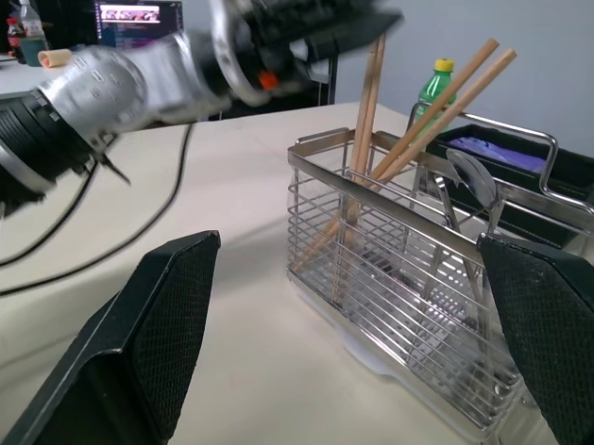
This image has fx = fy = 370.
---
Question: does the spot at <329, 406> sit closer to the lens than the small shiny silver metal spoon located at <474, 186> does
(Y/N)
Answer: N

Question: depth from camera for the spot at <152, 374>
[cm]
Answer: Approximately 6 centimetres

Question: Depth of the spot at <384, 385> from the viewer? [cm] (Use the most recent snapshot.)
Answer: Approximately 28 centimetres

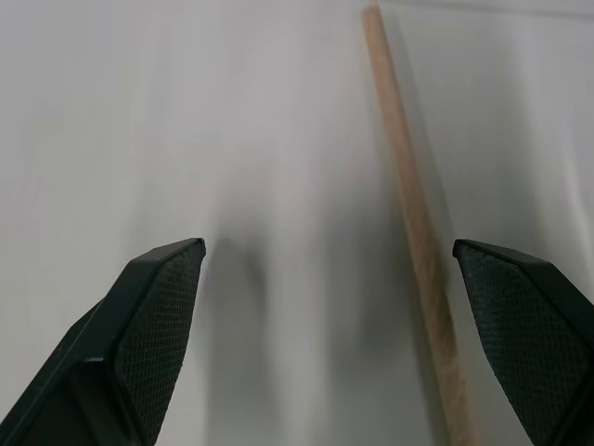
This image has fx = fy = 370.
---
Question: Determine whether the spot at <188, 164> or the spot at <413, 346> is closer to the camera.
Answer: The spot at <413, 346>

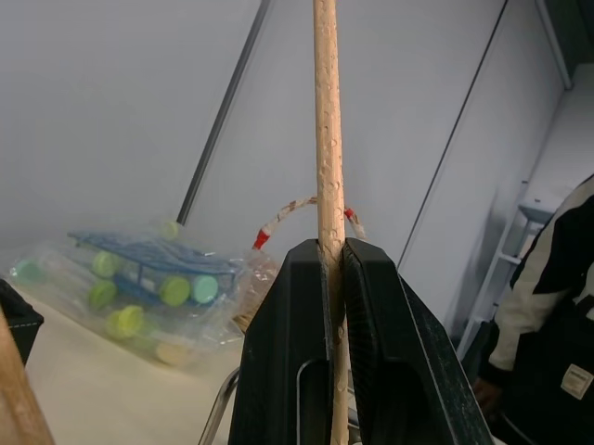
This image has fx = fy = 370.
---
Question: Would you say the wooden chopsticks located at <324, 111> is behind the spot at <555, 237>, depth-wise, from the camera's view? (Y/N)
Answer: N

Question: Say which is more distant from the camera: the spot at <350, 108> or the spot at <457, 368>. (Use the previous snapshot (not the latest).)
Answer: The spot at <350, 108>

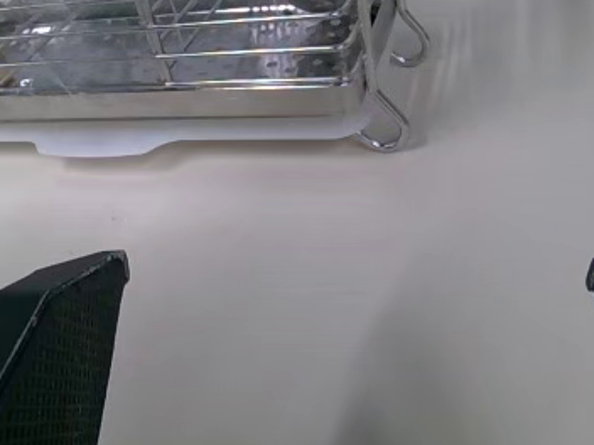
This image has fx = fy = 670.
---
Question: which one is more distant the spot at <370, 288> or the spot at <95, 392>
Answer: The spot at <370, 288>

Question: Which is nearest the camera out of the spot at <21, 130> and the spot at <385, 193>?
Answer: The spot at <385, 193>

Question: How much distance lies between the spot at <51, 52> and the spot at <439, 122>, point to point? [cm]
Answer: Approximately 13 centimetres

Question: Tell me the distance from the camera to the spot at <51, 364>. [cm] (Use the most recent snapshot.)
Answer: Approximately 7 centimetres

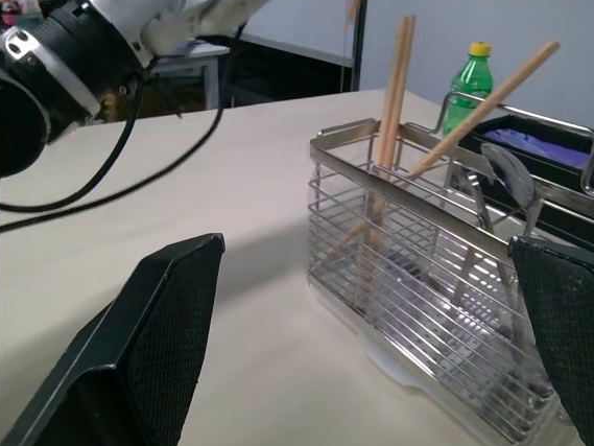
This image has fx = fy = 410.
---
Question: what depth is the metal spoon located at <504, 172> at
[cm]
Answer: Approximately 22 centimetres

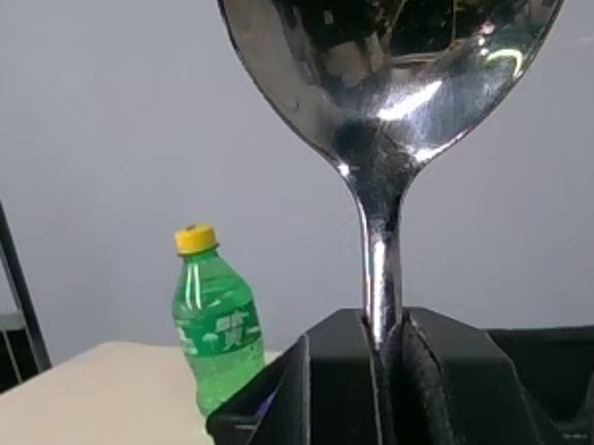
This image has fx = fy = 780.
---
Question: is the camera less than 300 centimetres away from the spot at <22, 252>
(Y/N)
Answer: Y

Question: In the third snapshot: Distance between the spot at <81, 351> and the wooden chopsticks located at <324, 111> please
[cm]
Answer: Approximately 40 centimetres

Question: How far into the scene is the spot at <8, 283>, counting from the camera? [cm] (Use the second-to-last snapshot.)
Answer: Approximately 37 centimetres

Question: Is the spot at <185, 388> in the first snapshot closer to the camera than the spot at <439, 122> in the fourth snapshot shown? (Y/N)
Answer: Y

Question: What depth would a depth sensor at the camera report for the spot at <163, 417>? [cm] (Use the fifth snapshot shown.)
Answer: Approximately 7 centimetres

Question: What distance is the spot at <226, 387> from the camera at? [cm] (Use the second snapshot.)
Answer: Approximately 10 centimetres

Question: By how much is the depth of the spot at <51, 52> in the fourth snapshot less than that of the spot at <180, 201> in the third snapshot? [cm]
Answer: 65 centimetres

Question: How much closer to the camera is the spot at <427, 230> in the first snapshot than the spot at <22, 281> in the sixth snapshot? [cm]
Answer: 90 centimetres

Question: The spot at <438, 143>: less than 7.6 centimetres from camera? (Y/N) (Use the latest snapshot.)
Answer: N

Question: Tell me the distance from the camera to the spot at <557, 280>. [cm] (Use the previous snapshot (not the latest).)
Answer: Approximately 8 centimetres

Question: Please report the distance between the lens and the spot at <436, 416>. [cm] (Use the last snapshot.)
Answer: Approximately 7 centimetres

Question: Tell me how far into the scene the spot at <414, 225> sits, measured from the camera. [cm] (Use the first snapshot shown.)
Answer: Approximately 21 centimetres

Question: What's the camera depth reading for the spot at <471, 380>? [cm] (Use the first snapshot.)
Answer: Approximately 23 centimetres

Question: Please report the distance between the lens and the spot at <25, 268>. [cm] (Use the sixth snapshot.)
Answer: Approximately 110 centimetres

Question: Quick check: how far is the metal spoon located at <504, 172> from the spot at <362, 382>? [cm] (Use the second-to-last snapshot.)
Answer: Approximately 17 centimetres

